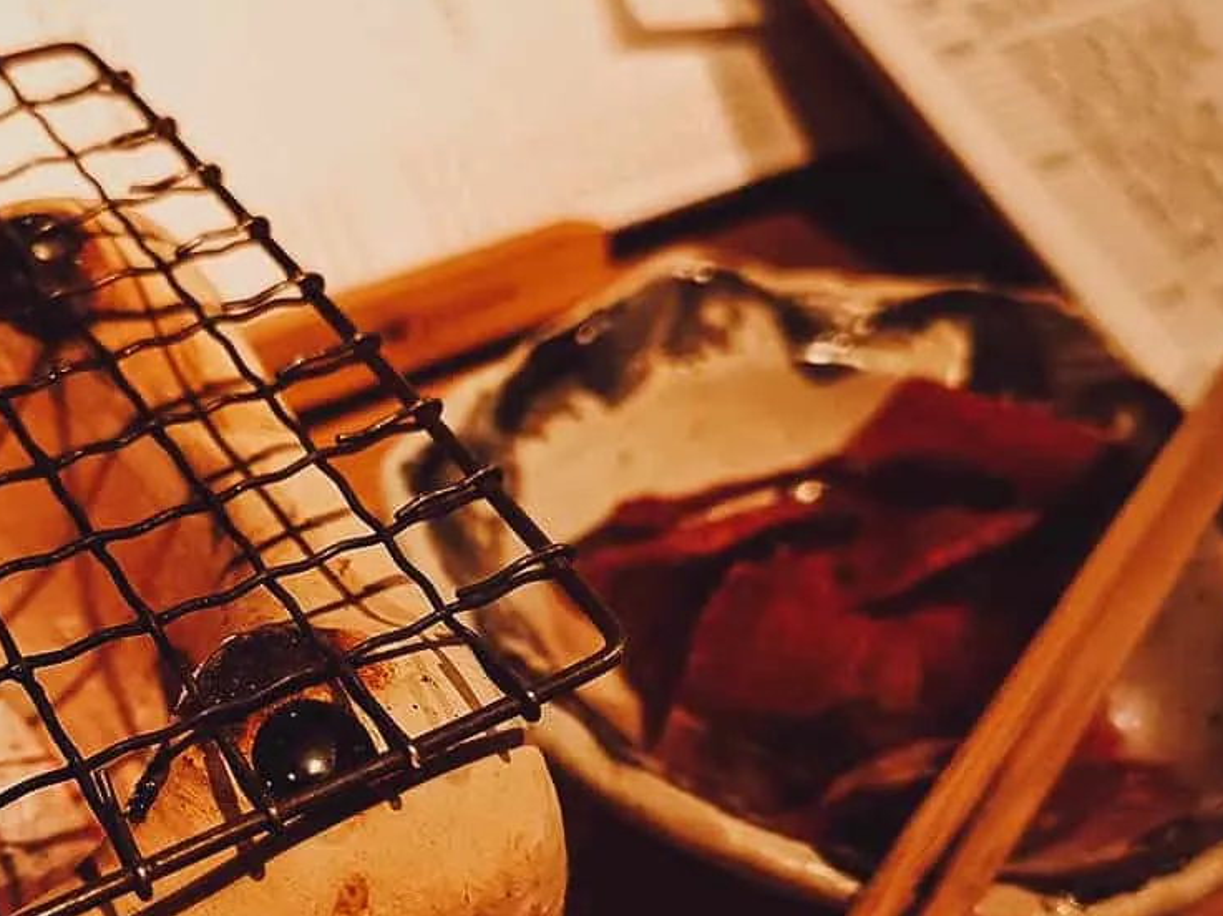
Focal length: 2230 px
- Distance (the pair of chopsticks at pixel (1046, 699), the red sliced food at pixel (837, 651)) (millimeters): 41
- the pair of chopsticks depth estimate (millimeters): 384
